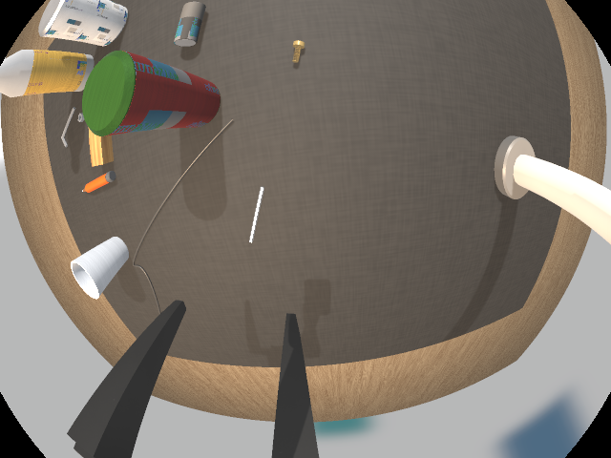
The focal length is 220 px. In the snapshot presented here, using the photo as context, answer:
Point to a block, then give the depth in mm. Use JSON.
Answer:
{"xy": [100, 149], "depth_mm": 177}

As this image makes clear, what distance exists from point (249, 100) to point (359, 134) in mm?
117

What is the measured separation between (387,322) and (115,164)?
0.485m

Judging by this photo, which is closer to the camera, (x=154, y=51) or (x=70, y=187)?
(x=154, y=51)

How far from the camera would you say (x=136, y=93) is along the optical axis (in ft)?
0.240

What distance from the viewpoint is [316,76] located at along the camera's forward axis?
17.5 centimetres

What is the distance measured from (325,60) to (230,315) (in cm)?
36.8

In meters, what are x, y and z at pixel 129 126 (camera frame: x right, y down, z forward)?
(-0.104, -0.061, 0.087)

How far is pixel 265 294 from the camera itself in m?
0.291

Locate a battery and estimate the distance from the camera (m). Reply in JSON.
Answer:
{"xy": [189, 24], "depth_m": 0.123}

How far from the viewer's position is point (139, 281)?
0.295 metres

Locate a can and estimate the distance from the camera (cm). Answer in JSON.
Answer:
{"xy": [145, 96], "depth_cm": 8.1}

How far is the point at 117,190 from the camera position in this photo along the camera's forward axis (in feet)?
0.735

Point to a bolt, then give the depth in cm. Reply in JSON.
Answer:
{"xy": [297, 50], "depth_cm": 15.6}

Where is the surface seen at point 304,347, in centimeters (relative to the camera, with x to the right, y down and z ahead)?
(-0.3, 21.5, 34.9)

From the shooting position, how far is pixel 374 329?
0.326 metres

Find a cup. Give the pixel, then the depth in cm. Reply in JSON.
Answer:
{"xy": [99, 265], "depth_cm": 19.9}

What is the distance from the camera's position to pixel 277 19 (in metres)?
0.144

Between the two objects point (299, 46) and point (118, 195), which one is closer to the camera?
point (299, 46)

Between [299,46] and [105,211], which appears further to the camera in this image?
[105,211]

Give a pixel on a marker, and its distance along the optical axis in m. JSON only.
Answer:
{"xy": [100, 181], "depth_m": 0.202}

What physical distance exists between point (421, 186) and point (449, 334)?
1.140 feet

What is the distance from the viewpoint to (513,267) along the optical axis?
0.276 m
